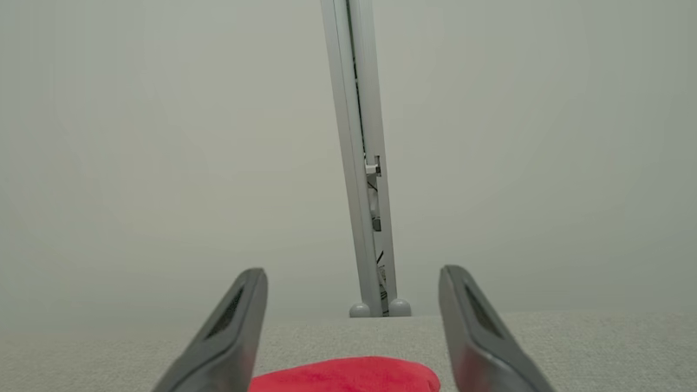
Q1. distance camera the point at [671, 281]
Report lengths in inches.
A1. Around 27.0 inches

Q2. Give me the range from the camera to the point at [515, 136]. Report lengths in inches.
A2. Around 25.9 inches

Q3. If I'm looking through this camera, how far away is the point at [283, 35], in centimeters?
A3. Around 65.3 centimeters

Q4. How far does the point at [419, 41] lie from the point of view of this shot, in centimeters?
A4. Around 64.0 centimeters

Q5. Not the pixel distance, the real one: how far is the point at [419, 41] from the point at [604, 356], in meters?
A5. Around 0.473 meters

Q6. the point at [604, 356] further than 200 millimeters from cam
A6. Yes

